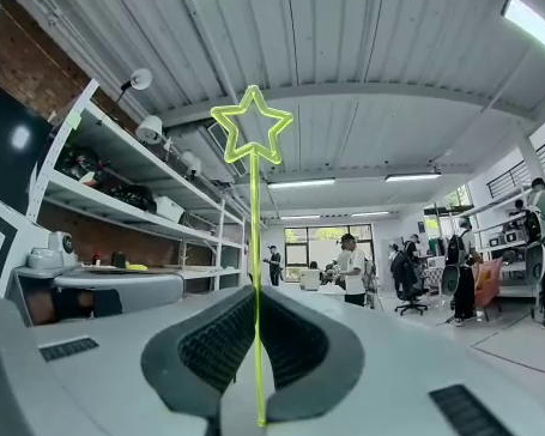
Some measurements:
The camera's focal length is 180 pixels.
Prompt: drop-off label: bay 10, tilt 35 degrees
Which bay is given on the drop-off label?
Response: Bay 10

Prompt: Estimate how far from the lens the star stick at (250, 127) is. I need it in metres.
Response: 2.36

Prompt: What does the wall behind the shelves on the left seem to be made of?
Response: It seems to be made of brick.

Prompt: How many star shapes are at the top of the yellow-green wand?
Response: There is one star shape.

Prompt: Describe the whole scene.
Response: This is a wide view of a bright workshop or lab with a ribbed white ceiling and strip lights. Shelves holding assorted items run along a brick wall on the left, and people and chairs can be seen towards the back and right. A pair of dark gripper fingers is in the foreground, with a thin yellow-green wand standing between them.

